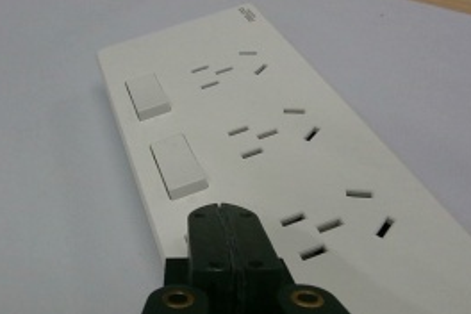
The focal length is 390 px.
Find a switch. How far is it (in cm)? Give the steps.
Pixel: (148, 99)
Endpoints: (132, 102), (160, 91)
Span in pixels = √((160 − 132)² + (102 − 91)²) = 30 px
Physical span ≈ 1.3 cm
Distance = focal length × physical span ÷ span in pixels = 390 × 1.3 ÷ 30 = 16.9 cm
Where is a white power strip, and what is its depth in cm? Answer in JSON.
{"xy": [243, 134], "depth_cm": 14.5}
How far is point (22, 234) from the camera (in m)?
0.165
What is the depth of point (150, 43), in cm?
19.1
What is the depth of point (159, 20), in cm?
25.0
